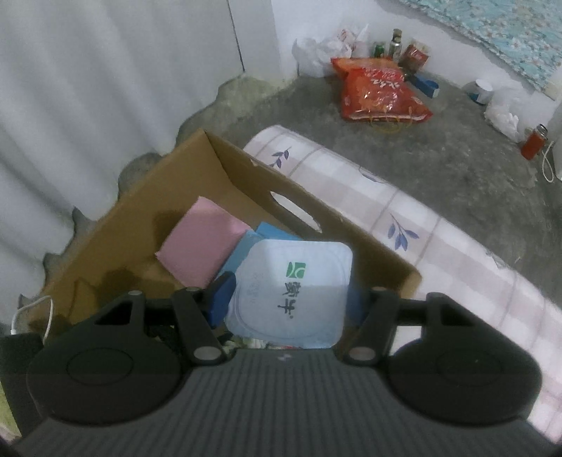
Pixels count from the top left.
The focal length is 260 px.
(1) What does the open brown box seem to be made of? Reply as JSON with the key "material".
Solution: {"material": "cardboard"}
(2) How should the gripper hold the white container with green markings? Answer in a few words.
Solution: Grip its sides gently, without squeezing.
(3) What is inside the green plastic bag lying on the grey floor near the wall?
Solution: The bag on the floor is red, and its contents aren't clear.
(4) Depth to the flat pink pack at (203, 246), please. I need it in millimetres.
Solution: In camera coordinates, the flat pink pack at (203, 246) has a depth of 325 mm.
